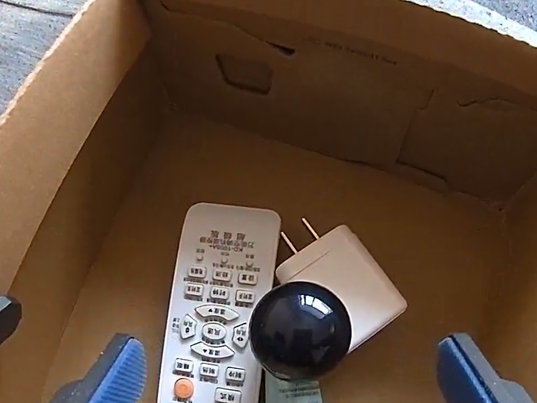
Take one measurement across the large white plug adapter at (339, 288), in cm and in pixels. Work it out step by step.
Physical size ≈ 5.0 cm
Opposite edges: (307, 245), (374, 333)
Size in pixels = √((374 - 307)² + (333 - 245)²) = 111 px
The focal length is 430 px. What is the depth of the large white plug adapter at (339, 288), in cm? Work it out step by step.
Distance from the camera = focal length · physical size / size in pixels = 430 · 5.0 / 111 = 19.4 cm
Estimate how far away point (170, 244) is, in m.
0.222
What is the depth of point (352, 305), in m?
0.185
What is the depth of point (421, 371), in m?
0.198
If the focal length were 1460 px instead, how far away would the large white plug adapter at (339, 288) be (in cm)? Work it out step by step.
Distance from the camera = focal length · physical size / size in pixels = 1460 · 5.0 / 111 = 65.8 cm
